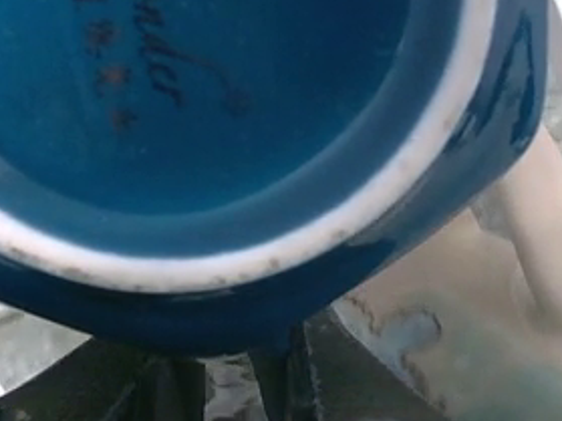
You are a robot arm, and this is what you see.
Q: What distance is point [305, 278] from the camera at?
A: Point [305, 278] sits about 0.088 metres away.
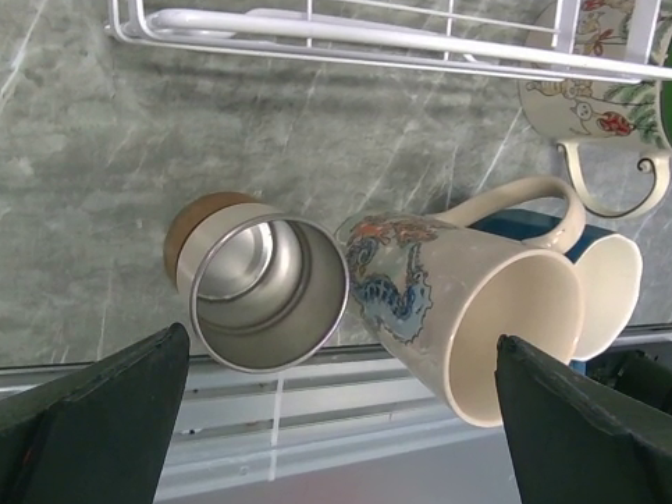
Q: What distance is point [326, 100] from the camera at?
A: Point [326, 100] sits about 0.327 metres away.
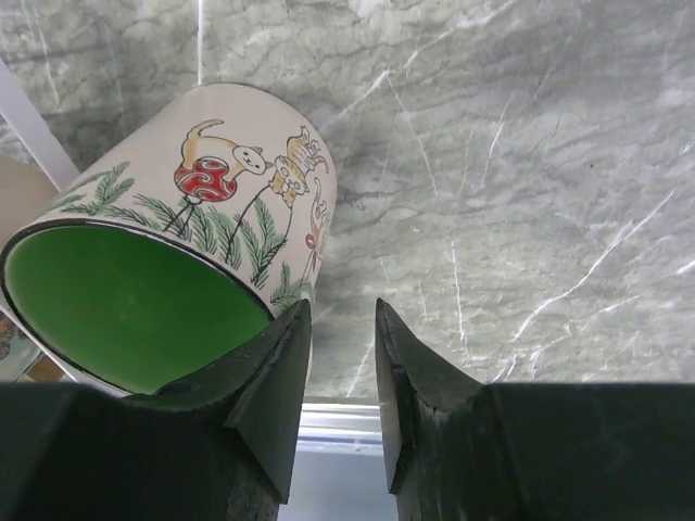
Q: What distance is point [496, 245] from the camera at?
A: Point [496, 245] sits about 0.242 metres away.
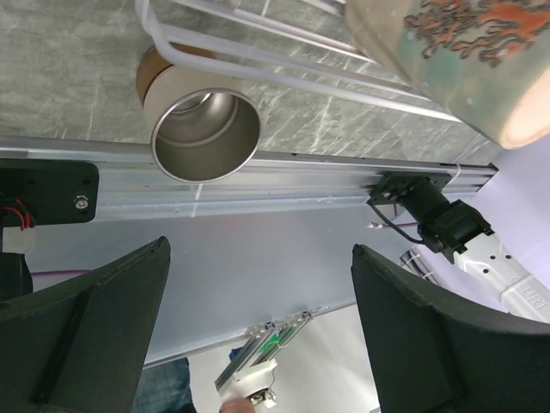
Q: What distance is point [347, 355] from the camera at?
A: Point [347, 355] sits about 1.242 metres away.
